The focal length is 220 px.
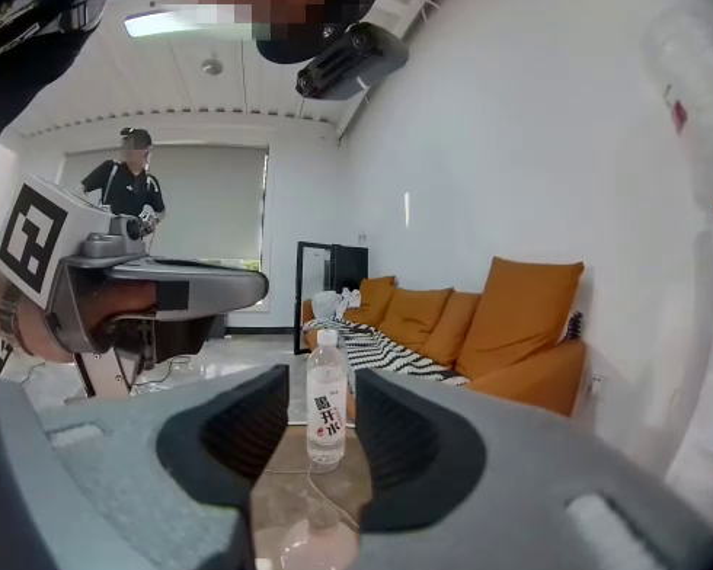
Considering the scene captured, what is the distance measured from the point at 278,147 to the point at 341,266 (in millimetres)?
2023

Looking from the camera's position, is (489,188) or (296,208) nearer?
(489,188)

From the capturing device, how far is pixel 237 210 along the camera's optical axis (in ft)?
8.519

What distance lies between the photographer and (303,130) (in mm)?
2596

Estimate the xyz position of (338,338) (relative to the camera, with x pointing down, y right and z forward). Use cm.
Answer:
(33.7, -11.0, 137.0)

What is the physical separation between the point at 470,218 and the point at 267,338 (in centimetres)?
246.8

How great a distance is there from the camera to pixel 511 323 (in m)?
0.772

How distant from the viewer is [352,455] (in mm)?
382

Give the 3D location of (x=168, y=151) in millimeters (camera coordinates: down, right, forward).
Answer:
(-1920, -2683, 2096)

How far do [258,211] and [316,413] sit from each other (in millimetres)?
2975

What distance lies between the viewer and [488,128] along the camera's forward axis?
0.943 m

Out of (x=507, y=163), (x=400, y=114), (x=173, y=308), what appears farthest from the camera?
(x=400, y=114)

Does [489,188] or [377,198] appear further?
[377,198]

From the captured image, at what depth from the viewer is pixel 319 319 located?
6.212 ft

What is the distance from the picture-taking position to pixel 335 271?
220.1cm

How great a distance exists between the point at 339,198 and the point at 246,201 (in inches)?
52.22

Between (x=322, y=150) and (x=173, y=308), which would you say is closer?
(x=173, y=308)

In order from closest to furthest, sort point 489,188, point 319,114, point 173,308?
point 173,308 → point 489,188 → point 319,114

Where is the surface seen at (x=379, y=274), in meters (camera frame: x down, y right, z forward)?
(-0.105, 0.221, 2.147)

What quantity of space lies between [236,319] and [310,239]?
1.449 metres

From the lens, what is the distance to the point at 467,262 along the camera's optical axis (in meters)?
1.198

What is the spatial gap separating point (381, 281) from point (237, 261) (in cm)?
199.8

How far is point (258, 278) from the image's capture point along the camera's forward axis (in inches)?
5.57
